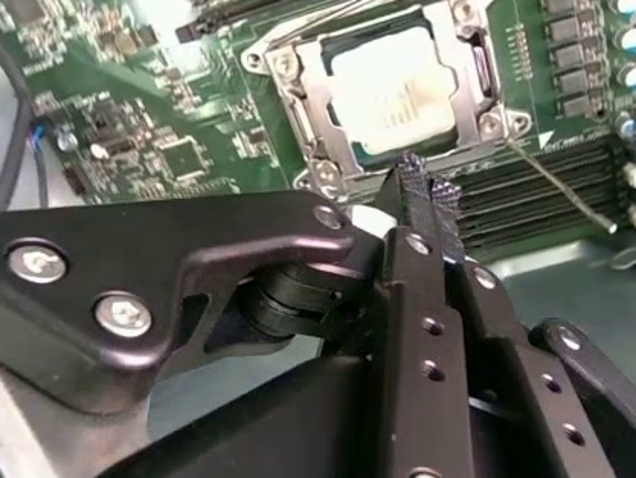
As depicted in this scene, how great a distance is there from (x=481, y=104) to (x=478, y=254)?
7.0 cm

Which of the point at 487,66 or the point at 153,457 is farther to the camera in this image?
the point at 487,66

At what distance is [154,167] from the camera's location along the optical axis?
0.265 metres

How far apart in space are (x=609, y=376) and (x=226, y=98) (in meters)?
0.186

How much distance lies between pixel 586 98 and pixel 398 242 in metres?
0.154

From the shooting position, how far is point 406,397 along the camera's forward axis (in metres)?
0.073

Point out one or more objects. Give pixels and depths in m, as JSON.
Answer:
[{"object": "cpu cover", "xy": [301, 87], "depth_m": 0.238}]

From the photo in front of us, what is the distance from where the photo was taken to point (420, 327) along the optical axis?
3.54 inches

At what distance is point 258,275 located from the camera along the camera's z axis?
0.352ft

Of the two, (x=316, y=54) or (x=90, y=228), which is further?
(x=316, y=54)

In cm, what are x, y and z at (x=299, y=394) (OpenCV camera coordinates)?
(-0.2, 2.0, 7.8)

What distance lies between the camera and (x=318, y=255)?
106 millimetres

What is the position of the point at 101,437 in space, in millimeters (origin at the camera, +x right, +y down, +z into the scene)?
(-25, 23, 71)

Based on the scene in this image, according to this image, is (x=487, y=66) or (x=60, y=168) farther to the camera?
(x=60, y=168)

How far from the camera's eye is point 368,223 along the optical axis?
0.425 ft

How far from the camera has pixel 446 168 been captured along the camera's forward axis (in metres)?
0.255

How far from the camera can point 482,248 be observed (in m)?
0.270

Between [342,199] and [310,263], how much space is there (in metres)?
0.156
